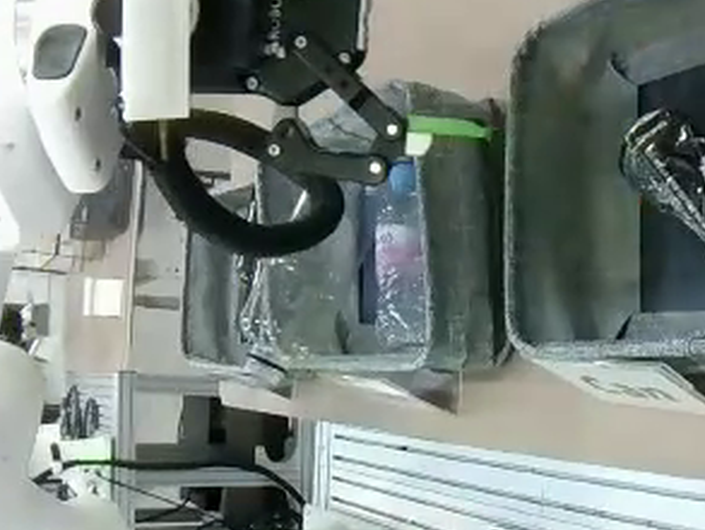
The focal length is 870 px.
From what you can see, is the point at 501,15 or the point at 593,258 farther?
the point at 501,15

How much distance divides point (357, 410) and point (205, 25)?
0.584m

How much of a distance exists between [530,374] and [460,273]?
0.096m

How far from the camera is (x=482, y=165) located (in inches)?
25.73

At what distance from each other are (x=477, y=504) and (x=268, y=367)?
27.9 centimetres

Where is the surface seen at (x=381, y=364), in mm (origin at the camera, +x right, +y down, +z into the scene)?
(23, 81, 701)

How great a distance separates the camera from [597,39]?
559 mm

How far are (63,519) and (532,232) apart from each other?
62.0 centimetres

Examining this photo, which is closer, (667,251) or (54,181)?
(54,181)

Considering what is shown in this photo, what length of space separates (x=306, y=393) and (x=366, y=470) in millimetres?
183

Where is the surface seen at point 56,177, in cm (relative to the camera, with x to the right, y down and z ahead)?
(-14.6, -4.5, 41.0)

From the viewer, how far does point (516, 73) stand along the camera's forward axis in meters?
0.561

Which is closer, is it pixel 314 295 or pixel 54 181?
pixel 54 181

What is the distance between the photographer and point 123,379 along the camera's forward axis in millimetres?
2415

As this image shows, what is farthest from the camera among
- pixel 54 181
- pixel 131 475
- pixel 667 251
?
pixel 131 475

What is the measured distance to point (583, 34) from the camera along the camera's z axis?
550mm

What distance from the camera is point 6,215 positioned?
0.410 m

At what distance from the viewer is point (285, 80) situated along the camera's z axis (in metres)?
0.395

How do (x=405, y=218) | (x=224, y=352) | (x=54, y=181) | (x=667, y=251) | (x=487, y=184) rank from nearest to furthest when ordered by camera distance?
(x=54, y=181), (x=667, y=251), (x=487, y=184), (x=405, y=218), (x=224, y=352)

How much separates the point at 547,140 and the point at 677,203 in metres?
0.128

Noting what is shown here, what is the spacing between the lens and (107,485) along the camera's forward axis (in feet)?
7.828

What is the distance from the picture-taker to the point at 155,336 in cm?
249.6

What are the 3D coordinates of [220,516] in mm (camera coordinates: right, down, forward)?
(-426, 764, 2601)
